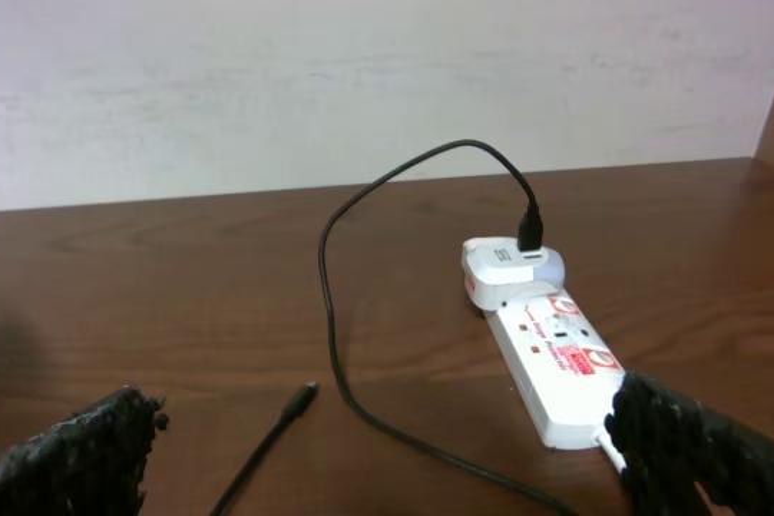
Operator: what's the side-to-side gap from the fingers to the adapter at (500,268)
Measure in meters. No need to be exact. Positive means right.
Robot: 0.09
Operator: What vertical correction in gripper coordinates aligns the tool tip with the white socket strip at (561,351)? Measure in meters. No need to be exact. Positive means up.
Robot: -0.11
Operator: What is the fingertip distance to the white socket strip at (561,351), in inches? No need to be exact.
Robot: 10
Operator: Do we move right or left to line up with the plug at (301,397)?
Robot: left
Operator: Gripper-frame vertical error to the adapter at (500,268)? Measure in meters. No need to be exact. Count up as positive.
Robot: -0.08
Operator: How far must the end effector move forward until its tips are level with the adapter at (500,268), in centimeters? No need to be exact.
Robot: 23
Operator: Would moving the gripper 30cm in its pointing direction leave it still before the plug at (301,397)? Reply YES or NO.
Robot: NO
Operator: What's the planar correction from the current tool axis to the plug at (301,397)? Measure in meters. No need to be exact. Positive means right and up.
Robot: (-0.04, -0.14)
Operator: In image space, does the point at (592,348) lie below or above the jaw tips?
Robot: above
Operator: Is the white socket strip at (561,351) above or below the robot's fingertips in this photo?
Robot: above
